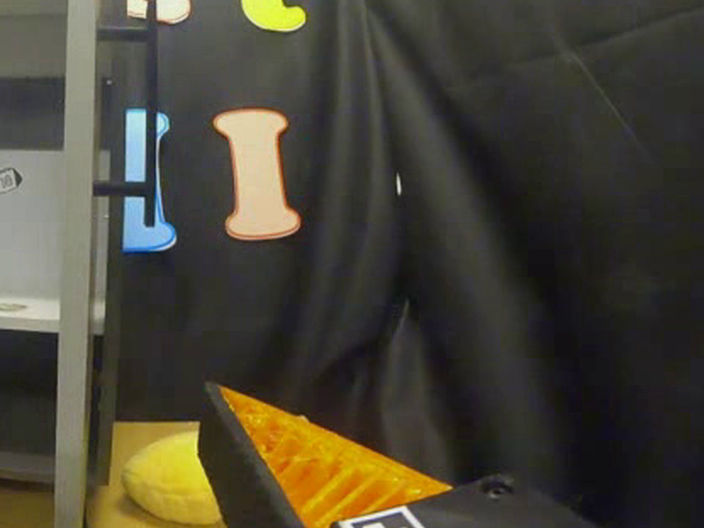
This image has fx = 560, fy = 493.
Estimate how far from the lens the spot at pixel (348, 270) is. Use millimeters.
1304 millimeters
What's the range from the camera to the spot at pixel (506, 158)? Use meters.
1.068 meters
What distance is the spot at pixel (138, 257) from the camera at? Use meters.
1.084 meters
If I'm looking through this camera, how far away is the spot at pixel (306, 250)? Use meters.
1.273 meters
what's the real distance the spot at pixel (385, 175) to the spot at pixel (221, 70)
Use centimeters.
48.6 centimeters
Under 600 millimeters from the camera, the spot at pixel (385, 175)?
nope
